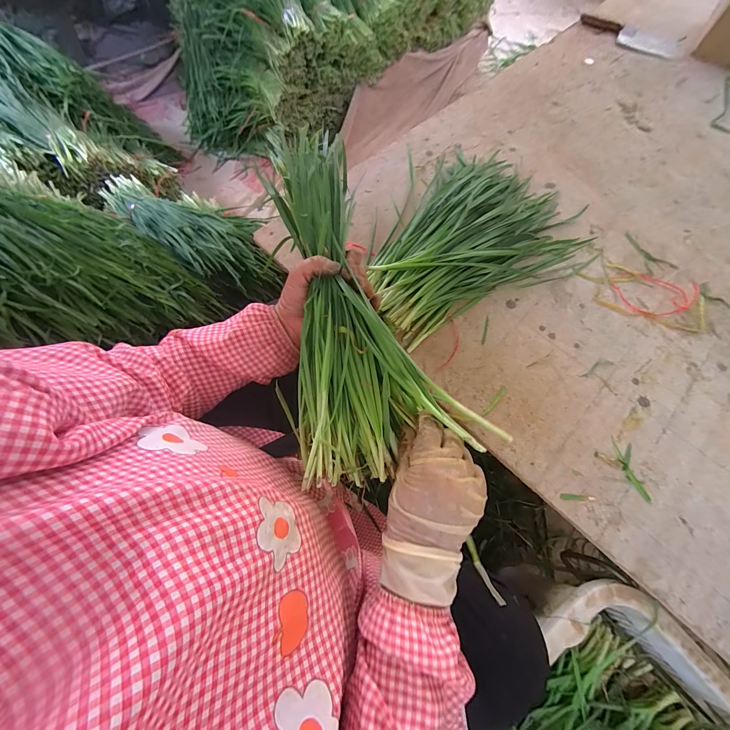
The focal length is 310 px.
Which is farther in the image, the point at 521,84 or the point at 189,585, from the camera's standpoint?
the point at 521,84

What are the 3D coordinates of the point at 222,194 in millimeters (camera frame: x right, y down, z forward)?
(-498, -595, 1098)

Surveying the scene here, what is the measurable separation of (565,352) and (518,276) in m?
0.151

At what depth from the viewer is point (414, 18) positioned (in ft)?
3.486

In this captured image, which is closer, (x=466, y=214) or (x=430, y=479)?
(x=430, y=479)

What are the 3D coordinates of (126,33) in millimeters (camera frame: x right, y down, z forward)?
(-1143, -1590, 1506)

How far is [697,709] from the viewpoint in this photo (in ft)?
1.289

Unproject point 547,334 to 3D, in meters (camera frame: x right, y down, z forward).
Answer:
(0.296, -0.050, 0.510)

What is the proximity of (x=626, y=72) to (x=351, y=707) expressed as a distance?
134.2 cm

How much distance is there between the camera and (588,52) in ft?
2.724

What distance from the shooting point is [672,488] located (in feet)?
1.371

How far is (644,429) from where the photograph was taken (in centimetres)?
45.2

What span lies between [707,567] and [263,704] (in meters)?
0.521

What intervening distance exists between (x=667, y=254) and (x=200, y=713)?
2.807 feet

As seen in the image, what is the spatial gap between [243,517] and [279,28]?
129.8cm

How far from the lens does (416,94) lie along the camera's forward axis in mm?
1263

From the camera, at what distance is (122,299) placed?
56.5 cm

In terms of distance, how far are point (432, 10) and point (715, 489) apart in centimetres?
156.0

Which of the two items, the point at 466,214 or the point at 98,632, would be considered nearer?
the point at 98,632

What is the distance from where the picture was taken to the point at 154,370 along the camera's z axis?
1.017 feet

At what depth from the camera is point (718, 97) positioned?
2.485ft

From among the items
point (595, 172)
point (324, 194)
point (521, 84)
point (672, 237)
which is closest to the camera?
point (324, 194)

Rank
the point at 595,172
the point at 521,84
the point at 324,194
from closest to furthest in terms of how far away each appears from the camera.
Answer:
the point at 324,194
the point at 595,172
the point at 521,84
